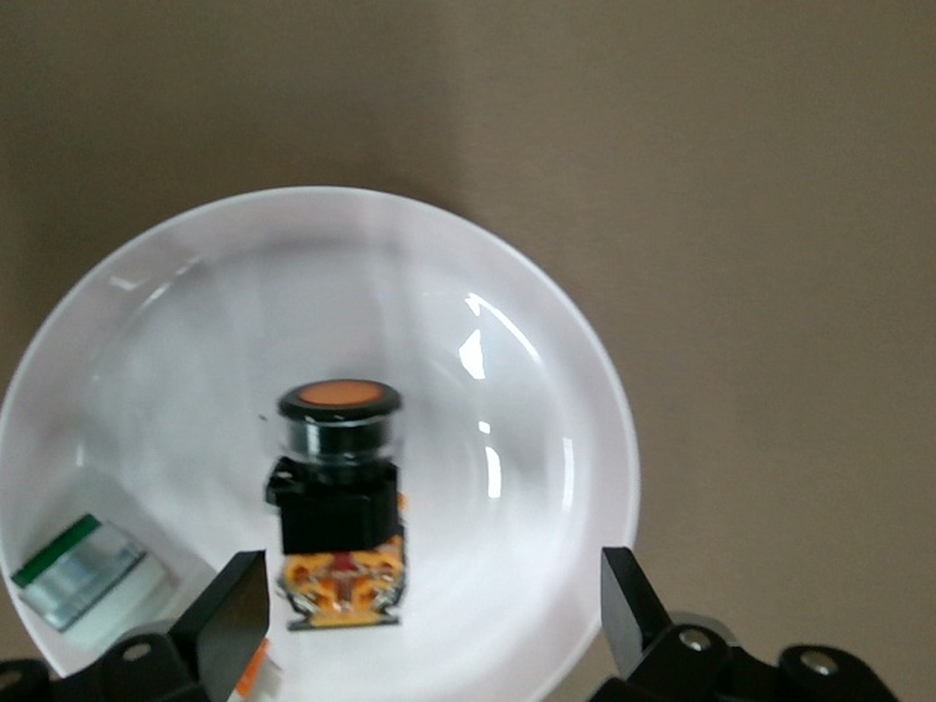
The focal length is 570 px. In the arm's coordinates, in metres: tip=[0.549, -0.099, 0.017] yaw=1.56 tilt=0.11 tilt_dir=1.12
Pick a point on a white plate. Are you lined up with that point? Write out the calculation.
White plate: pixel (258, 293)
Where the gripper would land: (430, 523)
Error right in the picture: about -0.050 m
Error up in the picture: about 0.076 m
Picture right, in the arm's axes = (cos(yaw), sin(yaw)) = (cos(1.56), sin(1.56)) = (0.011, 1.000)
Picture up, in the arm's axes = (-sin(yaw), cos(yaw)) = (-1.000, 0.011)
Move = error right * picture right + error up * picture up = -0.050 * (0.011, 1.000) + 0.076 * (-1.000, 0.011) = (-0.077, -0.049) m
Goal = tip + move = (0.549, -0.099) + (-0.077, -0.049) = (0.472, -0.148) m
Length of the move = sqrt((-0.077)^2 + (-0.049)^2) = 0.091 m
Lined up (within 0.02 m)? 0.091 >= 0.02, so no
